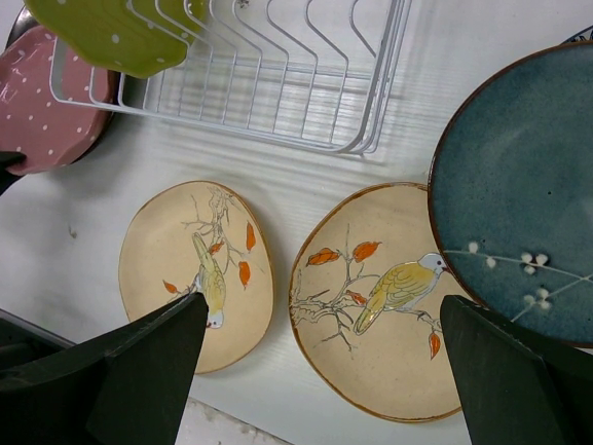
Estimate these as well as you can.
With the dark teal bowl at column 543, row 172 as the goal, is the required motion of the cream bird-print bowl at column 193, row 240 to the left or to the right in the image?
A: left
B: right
B
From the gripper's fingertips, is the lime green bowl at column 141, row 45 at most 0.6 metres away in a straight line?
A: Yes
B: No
A
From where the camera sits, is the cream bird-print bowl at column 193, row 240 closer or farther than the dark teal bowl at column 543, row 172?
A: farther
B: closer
A
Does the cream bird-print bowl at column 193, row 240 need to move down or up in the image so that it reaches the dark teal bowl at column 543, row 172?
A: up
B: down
A
